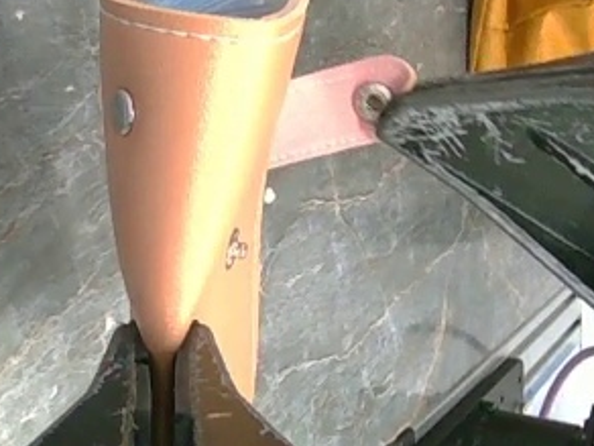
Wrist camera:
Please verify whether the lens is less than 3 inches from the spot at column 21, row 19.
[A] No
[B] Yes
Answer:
[A]
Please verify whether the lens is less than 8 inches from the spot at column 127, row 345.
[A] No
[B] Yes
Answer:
[B]
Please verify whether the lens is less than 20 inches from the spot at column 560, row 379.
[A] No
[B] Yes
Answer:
[A]
